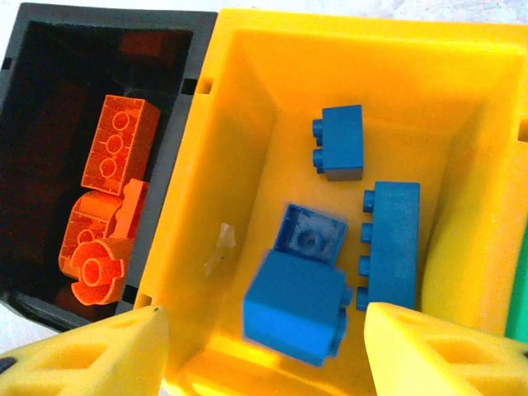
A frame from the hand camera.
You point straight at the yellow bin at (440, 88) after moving 7 centimeters right and 6 centimeters up.
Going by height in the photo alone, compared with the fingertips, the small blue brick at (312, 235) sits higher.
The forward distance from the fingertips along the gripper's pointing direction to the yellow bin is 7 centimeters.
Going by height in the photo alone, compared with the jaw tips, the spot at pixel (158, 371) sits lower.
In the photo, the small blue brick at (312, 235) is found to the right of the gripper.
